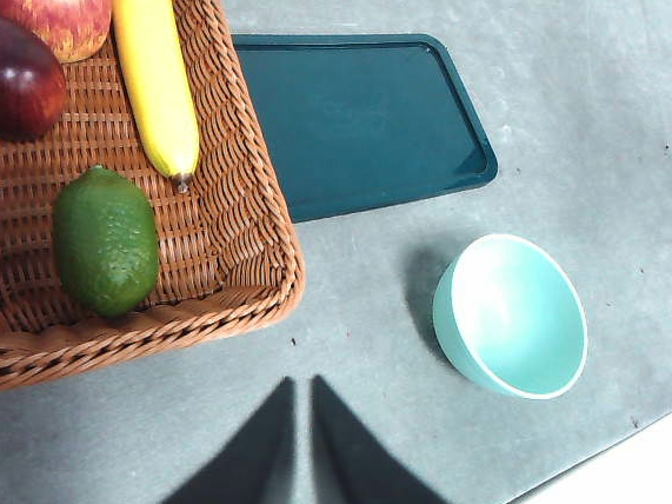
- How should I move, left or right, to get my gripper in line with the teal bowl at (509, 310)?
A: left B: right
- B
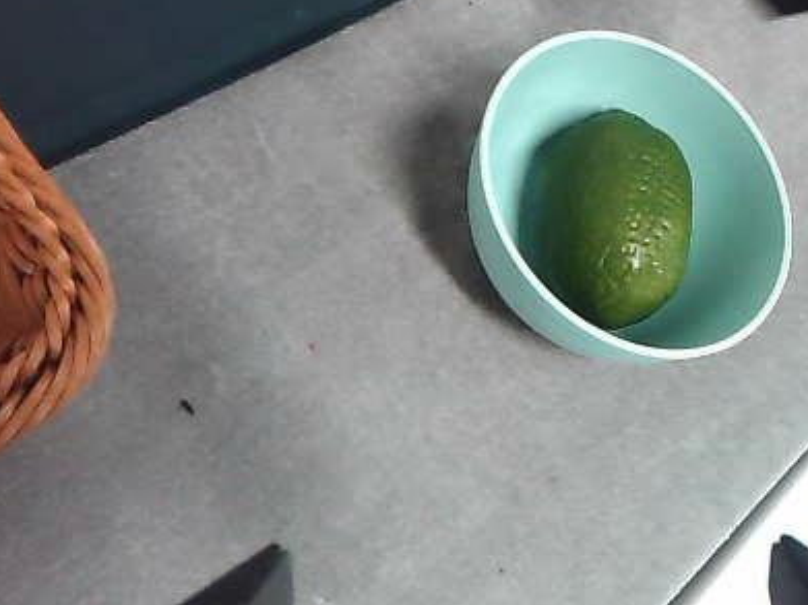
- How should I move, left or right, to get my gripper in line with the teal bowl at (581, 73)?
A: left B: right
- B
